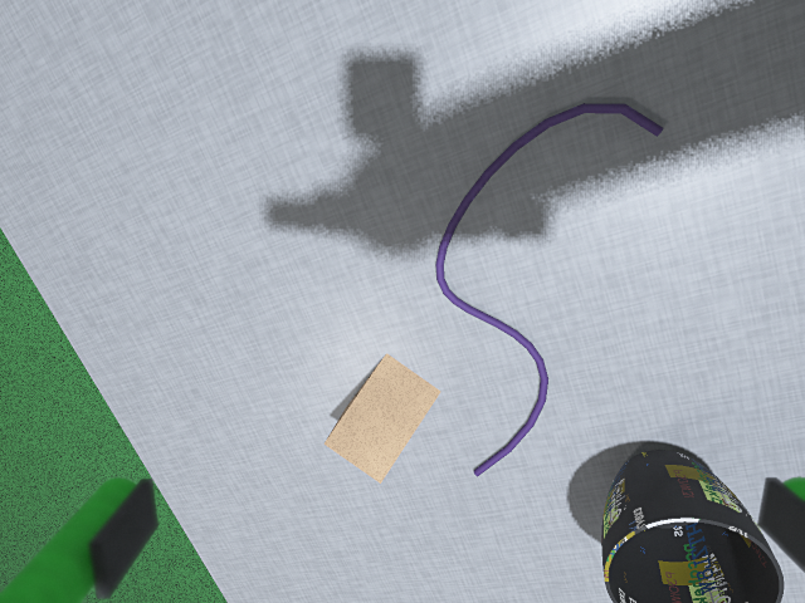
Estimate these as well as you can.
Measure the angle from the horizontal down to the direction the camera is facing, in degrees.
65°

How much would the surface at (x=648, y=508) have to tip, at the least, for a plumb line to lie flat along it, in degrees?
2°

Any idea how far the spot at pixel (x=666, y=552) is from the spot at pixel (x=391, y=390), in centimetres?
22.5 centimetres

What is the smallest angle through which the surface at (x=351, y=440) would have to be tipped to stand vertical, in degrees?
53°

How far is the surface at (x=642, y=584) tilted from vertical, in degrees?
6°

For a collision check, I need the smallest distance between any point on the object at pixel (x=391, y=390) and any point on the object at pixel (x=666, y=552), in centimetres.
13.4 centimetres

